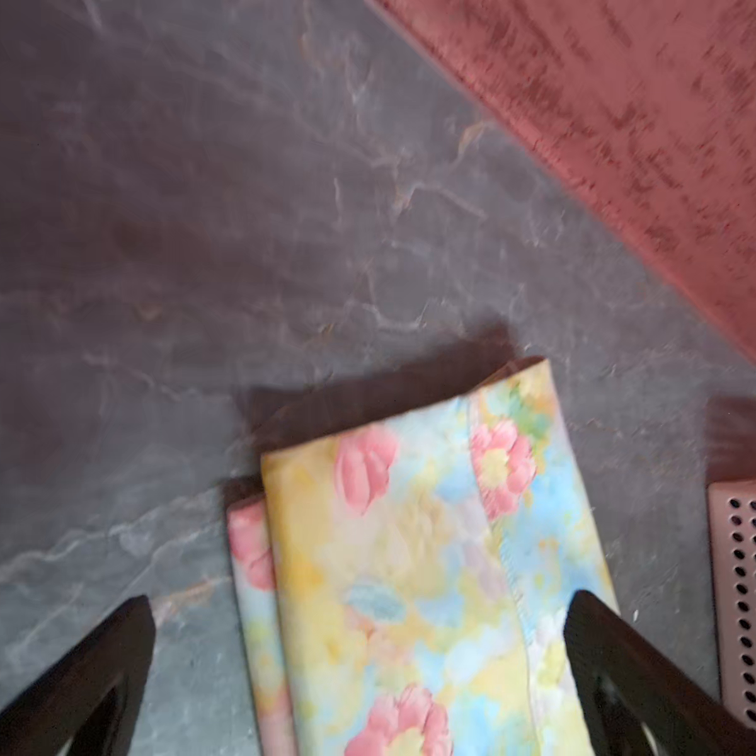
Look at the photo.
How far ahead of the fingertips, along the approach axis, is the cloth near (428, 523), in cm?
Around 7.4 centimeters.

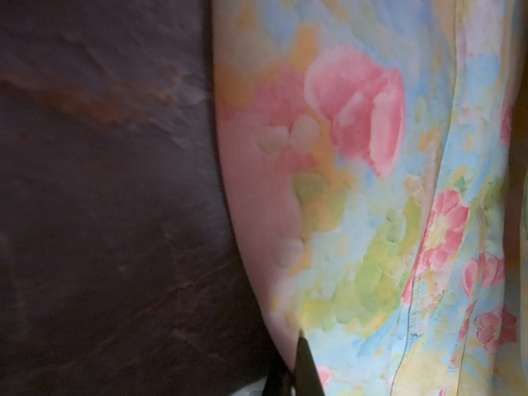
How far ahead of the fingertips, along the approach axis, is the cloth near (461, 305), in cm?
Around 6.9 centimeters.

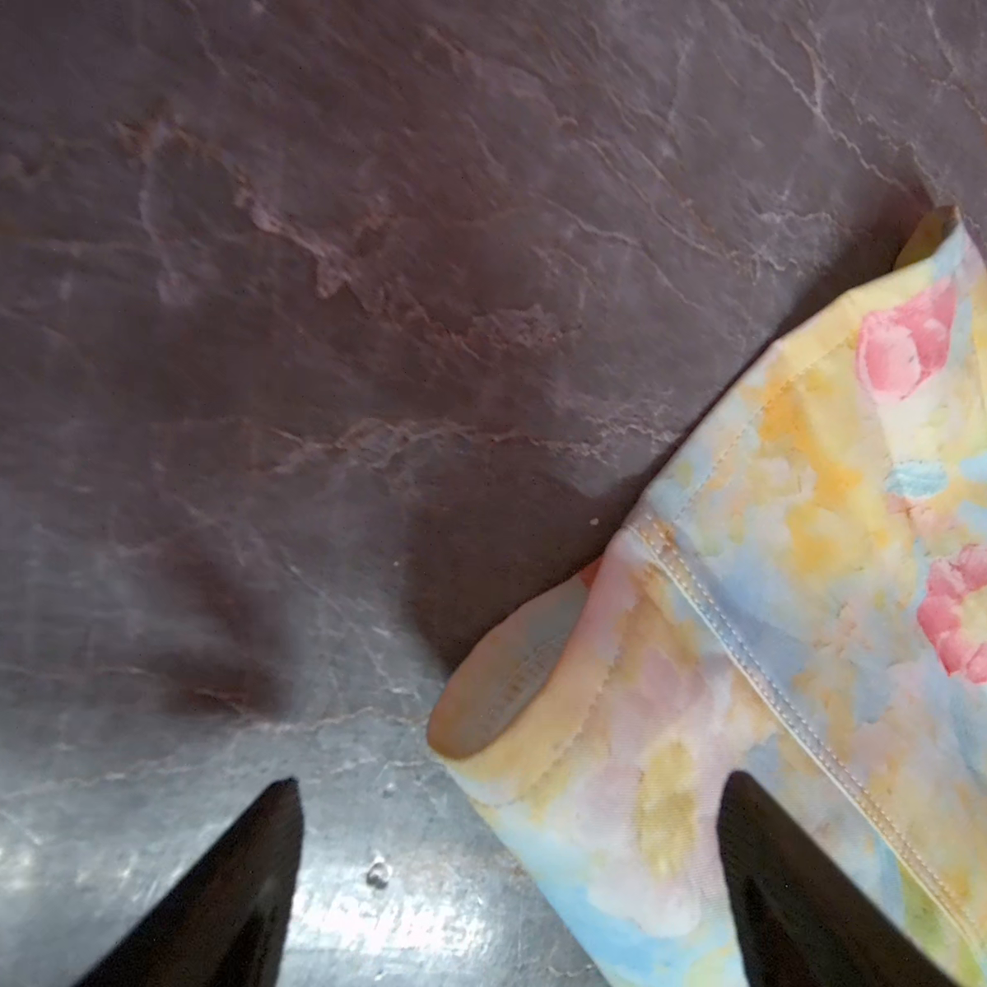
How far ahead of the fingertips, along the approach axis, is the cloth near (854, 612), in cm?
Around 7.5 centimeters.

